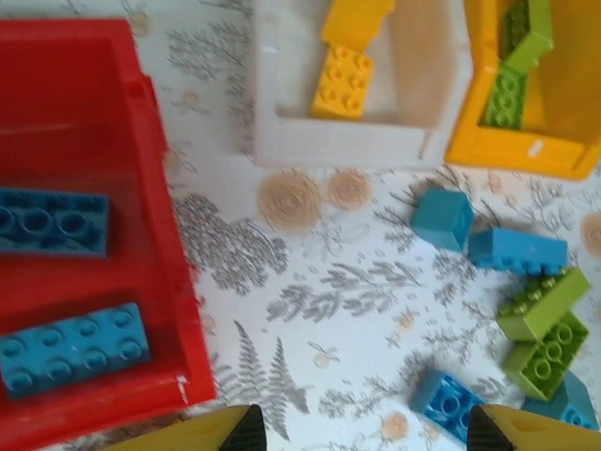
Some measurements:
When adding a border on one side to centre the green brick at (549,297), which side is left without a border, left or right?

Left

Nudging the green brick at (549,297) sideways with fingers on its right side in the camera's view: toward the gripper or away from the gripper?

Toward the gripper

For the studs-up blue brick at (64,352) to switch to the other side of the gripper, must it move left or right in the camera's view?

Right

